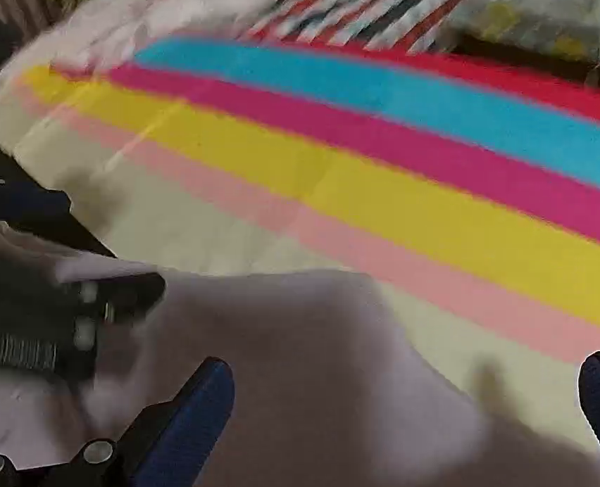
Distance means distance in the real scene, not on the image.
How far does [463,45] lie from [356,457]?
101.3 centimetres

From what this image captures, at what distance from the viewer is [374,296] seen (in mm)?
175

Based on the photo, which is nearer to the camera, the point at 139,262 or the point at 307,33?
the point at 139,262

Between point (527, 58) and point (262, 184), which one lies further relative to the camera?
point (527, 58)

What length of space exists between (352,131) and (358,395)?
180 mm

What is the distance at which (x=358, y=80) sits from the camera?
317 millimetres

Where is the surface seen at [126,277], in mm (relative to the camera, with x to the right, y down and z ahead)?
(-76, 14, 177)

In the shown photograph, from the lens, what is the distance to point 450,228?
0.686 ft

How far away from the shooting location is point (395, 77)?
311 mm

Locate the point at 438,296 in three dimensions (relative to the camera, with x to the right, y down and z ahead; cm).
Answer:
(6.1, 2.4, 18.6)

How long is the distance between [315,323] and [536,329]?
94 mm

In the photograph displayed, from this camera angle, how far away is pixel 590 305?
0.162m

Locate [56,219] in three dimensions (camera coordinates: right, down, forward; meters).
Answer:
(-0.149, -0.013, 0.233)

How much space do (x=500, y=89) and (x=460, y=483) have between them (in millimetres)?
265

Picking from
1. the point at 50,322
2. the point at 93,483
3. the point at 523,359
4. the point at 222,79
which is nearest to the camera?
the point at 93,483

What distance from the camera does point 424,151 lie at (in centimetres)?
25.0

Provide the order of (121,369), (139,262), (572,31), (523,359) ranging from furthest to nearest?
(572,31) > (139,262) > (121,369) > (523,359)

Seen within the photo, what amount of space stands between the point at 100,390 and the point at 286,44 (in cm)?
33.9

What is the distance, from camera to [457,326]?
0.569ft

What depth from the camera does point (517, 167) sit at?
225mm

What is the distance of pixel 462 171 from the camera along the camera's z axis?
23.2cm

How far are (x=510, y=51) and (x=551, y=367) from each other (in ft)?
3.047

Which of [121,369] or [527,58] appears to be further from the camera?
[527,58]
